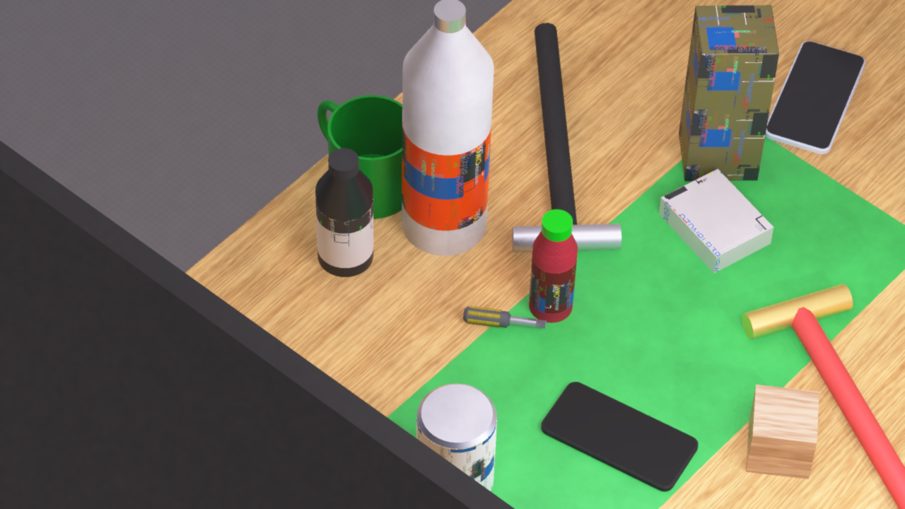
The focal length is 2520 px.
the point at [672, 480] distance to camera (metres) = 2.40
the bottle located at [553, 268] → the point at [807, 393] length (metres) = 0.27
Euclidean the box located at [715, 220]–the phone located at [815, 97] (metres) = 0.23
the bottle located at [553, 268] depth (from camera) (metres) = 2.46
